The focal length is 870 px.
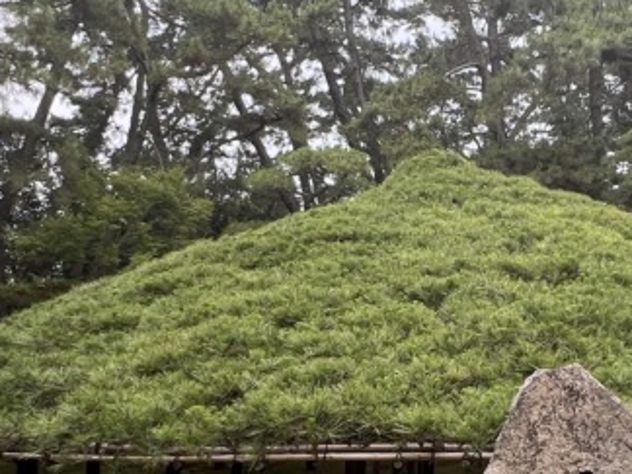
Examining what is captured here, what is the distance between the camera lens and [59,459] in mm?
7816

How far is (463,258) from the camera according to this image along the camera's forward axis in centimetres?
973

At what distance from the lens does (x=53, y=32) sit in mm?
24249

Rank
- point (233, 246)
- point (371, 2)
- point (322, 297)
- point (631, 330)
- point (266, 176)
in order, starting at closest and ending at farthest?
1. point (631, 330)
2. point (322, 297)
3. point (233, 246)
4. point (266, 176)
5. point (371, 2)

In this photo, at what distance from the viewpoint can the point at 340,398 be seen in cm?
707

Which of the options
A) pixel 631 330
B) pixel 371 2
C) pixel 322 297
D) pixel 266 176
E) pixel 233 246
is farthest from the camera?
pixel 371 2

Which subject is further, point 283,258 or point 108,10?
point 108,10

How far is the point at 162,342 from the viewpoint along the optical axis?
8.92 metres

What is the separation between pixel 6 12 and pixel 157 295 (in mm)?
18191

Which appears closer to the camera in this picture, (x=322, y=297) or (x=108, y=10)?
(x=322, y=297)

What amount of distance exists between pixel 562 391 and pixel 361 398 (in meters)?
3.70

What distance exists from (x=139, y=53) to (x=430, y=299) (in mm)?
20772

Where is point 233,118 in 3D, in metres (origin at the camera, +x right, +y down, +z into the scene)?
(-2.37, -3.57, 28.15)

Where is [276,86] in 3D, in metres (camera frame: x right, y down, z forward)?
(-1.04, -4.36, 26.94)

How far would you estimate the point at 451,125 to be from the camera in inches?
1037

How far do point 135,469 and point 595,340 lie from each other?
265 inches

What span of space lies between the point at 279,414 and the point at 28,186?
21152 mm

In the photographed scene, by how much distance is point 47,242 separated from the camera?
23954 mm

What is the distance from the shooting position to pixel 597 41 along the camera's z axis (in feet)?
76.5

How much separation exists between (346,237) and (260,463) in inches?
180

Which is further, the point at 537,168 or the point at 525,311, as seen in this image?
the point at 537,168

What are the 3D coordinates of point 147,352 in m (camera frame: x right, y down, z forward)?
(-1.55, 1.11, 8.69)

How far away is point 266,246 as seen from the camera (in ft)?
36.9
